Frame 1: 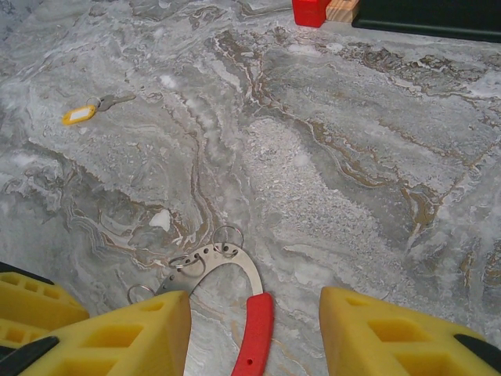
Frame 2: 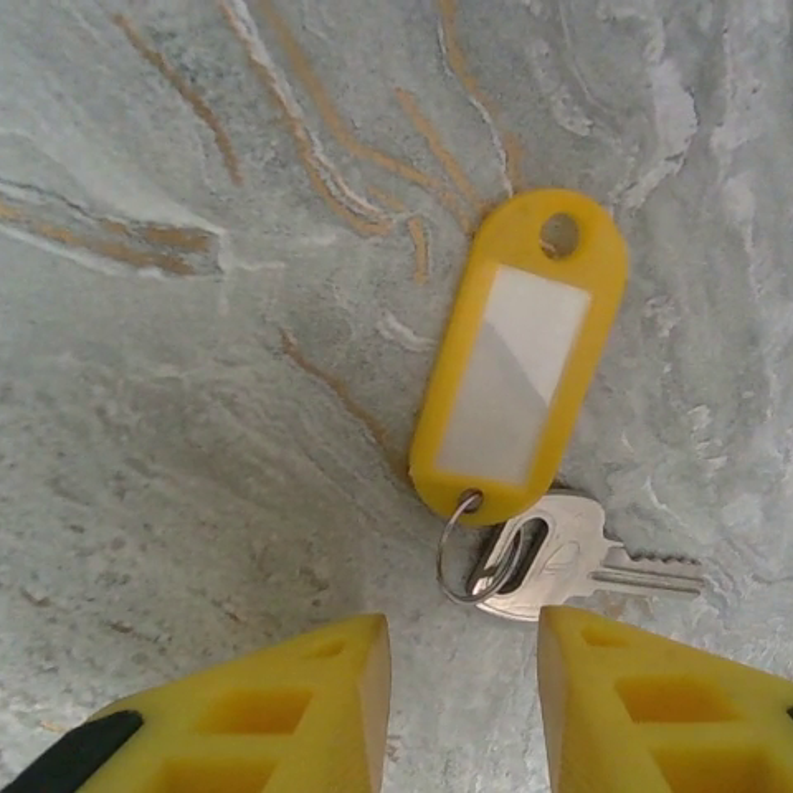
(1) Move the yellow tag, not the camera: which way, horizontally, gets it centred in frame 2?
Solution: Left.
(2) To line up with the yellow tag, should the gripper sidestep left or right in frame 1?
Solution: Left.
